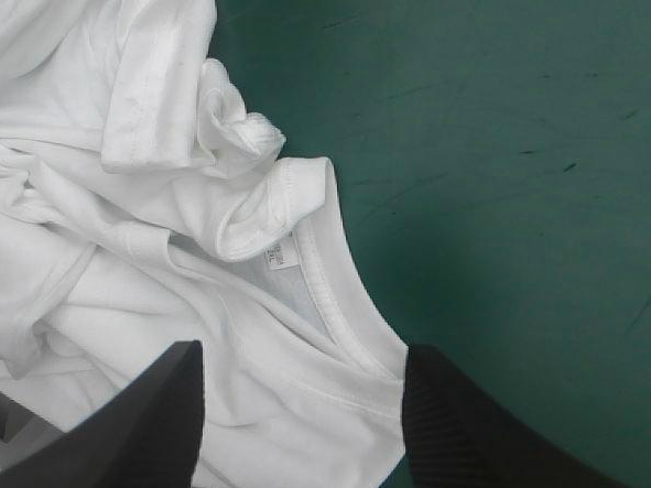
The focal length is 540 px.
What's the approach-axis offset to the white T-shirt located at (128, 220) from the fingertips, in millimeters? 157 millimeters
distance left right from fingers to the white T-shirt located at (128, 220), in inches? 3.4 inches left
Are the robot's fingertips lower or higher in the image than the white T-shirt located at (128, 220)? lower
